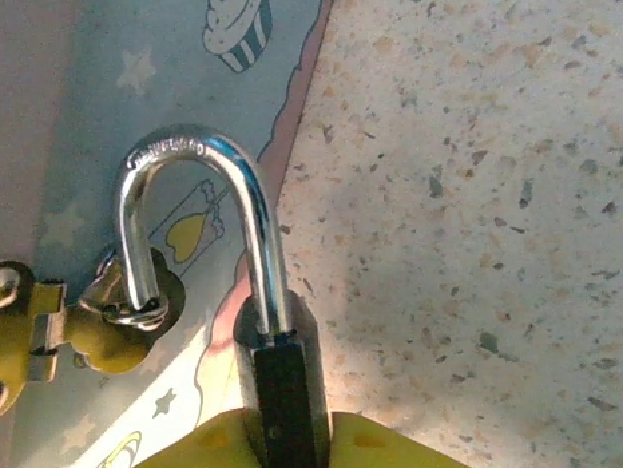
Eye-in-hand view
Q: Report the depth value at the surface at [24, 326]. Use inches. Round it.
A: 3 inches
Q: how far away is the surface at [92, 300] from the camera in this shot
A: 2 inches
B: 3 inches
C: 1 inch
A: B
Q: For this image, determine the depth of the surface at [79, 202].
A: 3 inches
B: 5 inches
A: A
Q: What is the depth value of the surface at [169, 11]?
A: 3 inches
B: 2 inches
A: A
